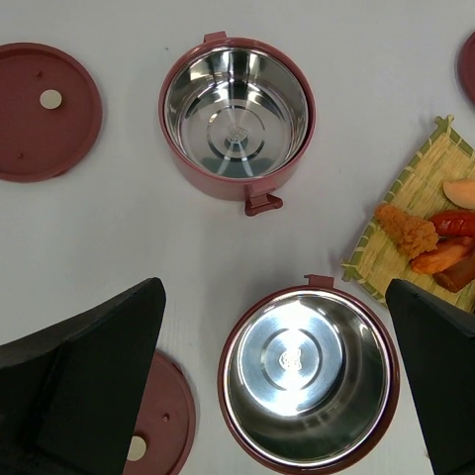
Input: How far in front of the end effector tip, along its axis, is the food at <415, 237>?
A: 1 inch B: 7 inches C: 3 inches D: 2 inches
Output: B: 7 inches
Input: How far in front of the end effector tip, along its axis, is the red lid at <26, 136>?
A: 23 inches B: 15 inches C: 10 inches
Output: C: 10 inches
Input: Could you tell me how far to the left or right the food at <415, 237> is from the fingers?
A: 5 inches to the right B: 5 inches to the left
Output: A: 5 inches to the right
